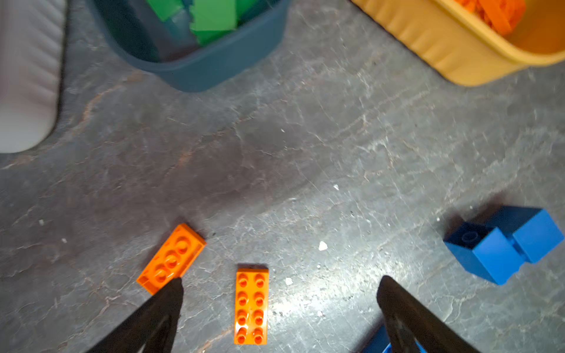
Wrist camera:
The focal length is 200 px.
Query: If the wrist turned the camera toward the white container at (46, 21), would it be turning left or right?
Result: left
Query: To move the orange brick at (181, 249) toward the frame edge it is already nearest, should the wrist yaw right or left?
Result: right
